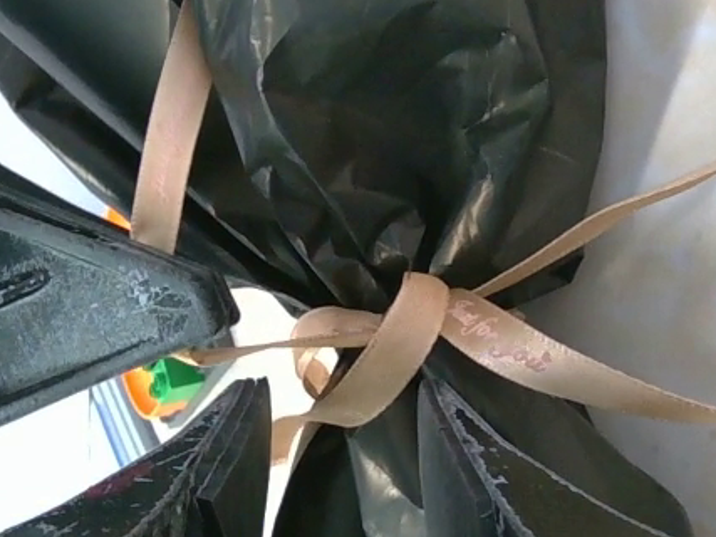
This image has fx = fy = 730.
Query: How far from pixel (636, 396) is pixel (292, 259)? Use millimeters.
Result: Approximately 83 millimeters.
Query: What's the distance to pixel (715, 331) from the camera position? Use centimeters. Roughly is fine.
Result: Somewhere near 15 centimeters.
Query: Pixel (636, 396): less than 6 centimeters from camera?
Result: No.
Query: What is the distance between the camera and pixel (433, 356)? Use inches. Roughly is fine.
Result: I'd say 6 inches.
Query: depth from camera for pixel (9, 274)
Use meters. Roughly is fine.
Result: Roughly 0.15 meters.
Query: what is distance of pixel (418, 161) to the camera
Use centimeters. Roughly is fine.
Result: Estimated at 15 centimeters.
